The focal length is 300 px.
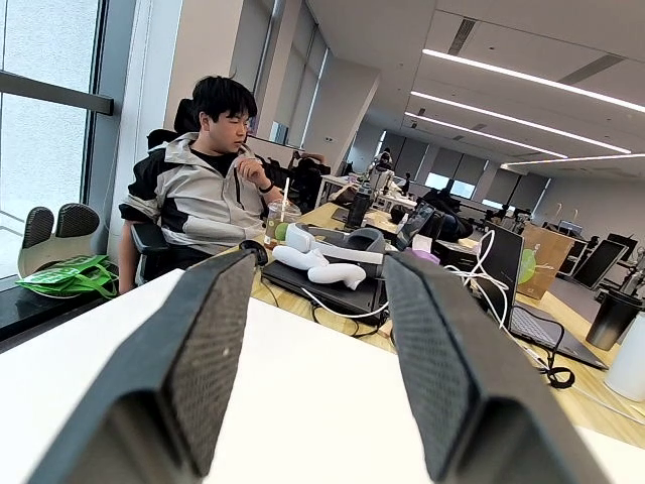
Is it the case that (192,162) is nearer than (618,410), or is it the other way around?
(618,410)

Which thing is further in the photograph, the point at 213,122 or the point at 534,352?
the point at 213,122

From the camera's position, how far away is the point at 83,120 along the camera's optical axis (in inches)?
52.20

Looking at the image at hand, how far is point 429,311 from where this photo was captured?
6.6cm

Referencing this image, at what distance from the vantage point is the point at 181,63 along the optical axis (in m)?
1.278

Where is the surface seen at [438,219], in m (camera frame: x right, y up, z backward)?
(0.458, 0.119, -1.181)

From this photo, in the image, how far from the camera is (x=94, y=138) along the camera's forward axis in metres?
1.358

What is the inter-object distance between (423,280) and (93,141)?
5.671 ft

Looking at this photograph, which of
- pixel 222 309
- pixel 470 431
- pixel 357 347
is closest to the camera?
pixel 470 431

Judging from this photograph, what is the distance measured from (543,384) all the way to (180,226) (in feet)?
3.510

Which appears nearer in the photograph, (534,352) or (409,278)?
(409,278)

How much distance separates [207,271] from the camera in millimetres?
75

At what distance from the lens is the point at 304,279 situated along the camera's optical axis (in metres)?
0.634

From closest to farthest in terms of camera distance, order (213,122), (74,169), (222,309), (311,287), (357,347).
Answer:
(222,309) → (357,347) → (311,287) → (213,122) → (74,169)

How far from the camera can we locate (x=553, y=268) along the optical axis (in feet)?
3.899

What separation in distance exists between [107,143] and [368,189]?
1175 millimetres

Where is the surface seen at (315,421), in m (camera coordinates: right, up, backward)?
(-0.005, -0.188, -0.335)

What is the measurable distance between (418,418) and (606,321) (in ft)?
3.648

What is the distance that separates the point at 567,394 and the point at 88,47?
192.1 centimetres

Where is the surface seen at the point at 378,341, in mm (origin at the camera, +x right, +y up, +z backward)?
(103, -163, -545)

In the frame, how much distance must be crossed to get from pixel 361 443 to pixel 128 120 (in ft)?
4.964

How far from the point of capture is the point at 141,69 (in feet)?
4.088

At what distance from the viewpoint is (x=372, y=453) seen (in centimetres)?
31.9
